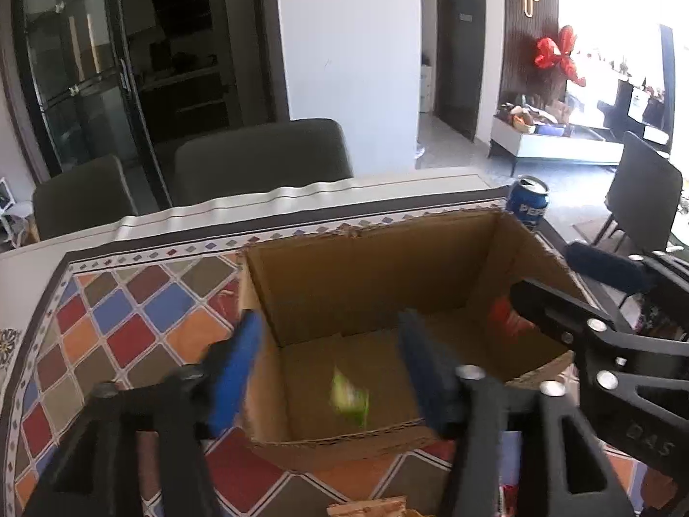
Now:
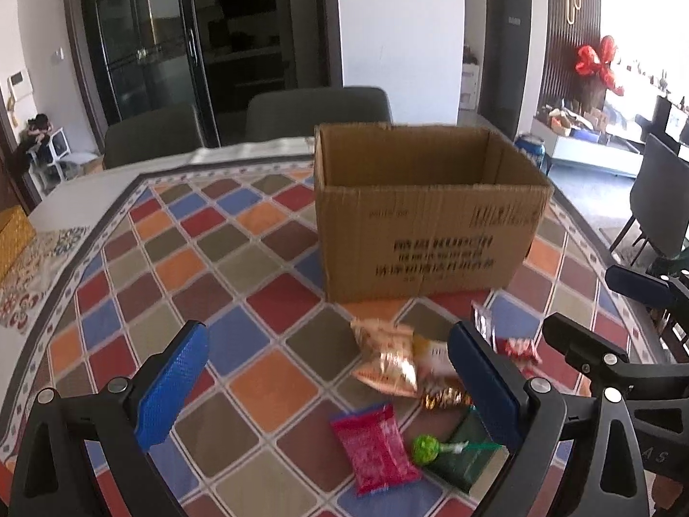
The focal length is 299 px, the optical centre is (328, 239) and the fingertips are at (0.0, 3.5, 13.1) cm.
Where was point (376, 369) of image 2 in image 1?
out of view
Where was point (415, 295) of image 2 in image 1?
[403, 450]
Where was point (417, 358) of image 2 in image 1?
out of view
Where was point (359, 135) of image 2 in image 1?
[305, 248]
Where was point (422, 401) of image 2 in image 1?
out of view
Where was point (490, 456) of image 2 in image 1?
out of view
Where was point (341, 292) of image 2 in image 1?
[306, 466]
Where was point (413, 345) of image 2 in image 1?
out of view
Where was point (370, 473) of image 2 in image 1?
out of view
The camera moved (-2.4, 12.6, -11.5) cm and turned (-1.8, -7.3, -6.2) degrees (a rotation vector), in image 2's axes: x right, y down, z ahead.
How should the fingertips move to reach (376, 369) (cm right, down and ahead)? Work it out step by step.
In image 1: out of view, so can't triangulate
Depth ≈ 23.3 cm
Right of the camera ≈ 4.1 cm
Down from the camera ≈ 10.9 cm
From the fingertips = (right, down, depth) - fingertips = (4.1, 10.9, 23.3) - (0.0, 3.5, 13.1) = (4.1, 7.4, 10.2) cm
Between the fingers? no
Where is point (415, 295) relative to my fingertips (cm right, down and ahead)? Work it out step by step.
In image 1: (403, 450)
Lens distortion: too large to triangulate
Depth ≈ 32.1 cm
Right of the camera ≈ 9.8 cm
Down from the camera ≈ 6.2 cm
From the fingertips = (right, down, depth) - fingertips = (9.8, 6.2, 32.1) - (0.0, 3.5, 13.1) = (9.8, 2.7, 19.0) cm
Between the fingers? no
